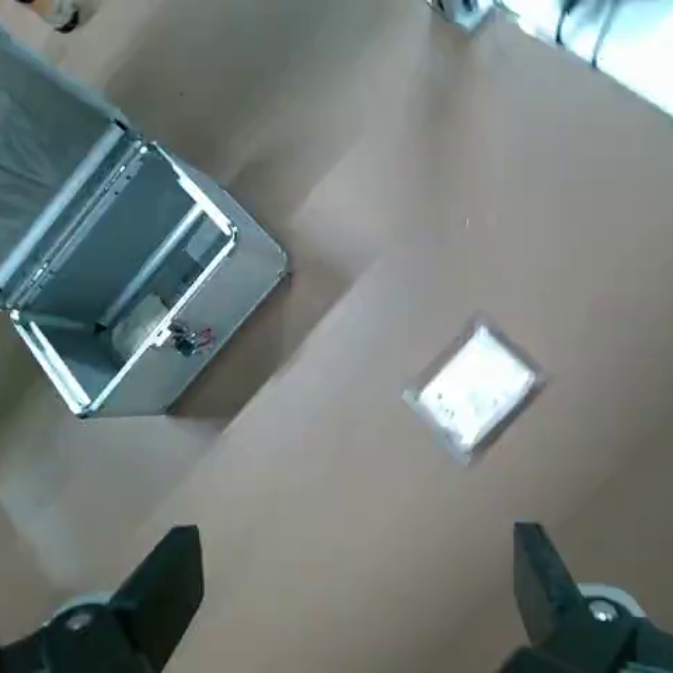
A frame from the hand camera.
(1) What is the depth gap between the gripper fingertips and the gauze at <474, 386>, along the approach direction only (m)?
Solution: 0.384 meters
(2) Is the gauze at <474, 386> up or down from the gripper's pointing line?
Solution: Down
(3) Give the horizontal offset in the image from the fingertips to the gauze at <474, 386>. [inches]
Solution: Right by 3.5 inches
